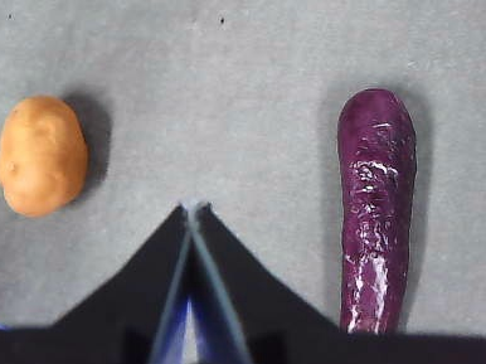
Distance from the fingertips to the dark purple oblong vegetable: 20.4 cm.
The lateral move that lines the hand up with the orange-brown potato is 10.8 cm to the left.
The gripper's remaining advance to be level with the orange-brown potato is 24.5 cm.
